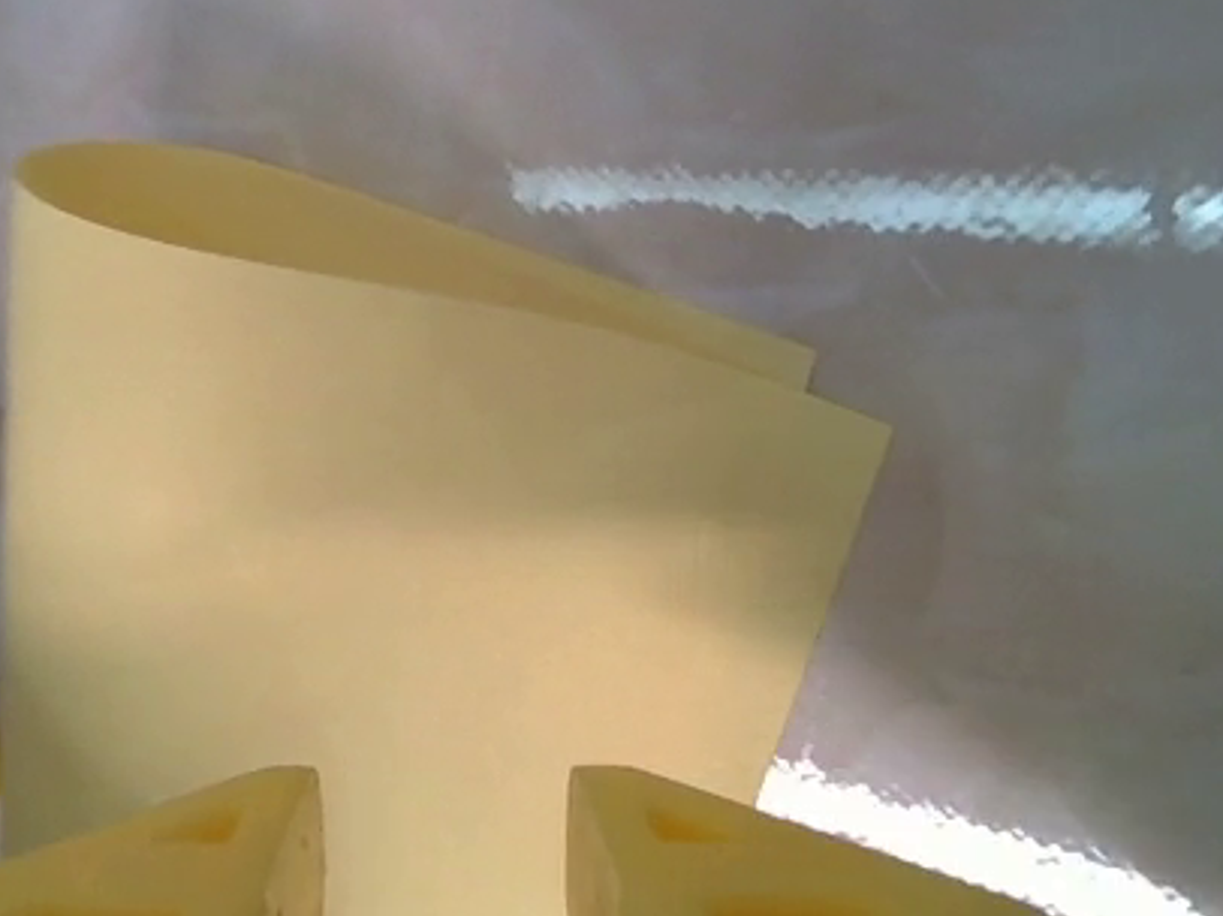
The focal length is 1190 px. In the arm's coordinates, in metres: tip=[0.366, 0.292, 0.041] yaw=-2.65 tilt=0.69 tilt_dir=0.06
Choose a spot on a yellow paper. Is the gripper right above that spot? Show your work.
Yellow paper: at (417, 510)
Where the gripper would land: (603, 706)
Gap right in the picture: about -0.016 m
Gap up in the picture: about 0.019 m
Picture right, in the arm's axes = (cos(yaw), sin(yaw)) = (cos(-2.65), sin(-2.65)) = (-0.882, -0.472)
Picture up, in the arm's axes = (-sin(yaw), cos(yaw)) = (0.472, -0.882)
Move = gap right * picture right + gap up * picture up = -0.016 * (-0.882, -0.472) + 0.019 * (0.472, -0.882) = (0.023, -0.009) m
New position = tip + move = (0.366, 0.292) + (0.023, -0.009) = (0.389, 0.283) m
Distance to move = sqrt(0.023^2 + (-0.009)^2) = 0.025 m
Lined up (within 0.02 m)? 0.025 >= 0.02, so no
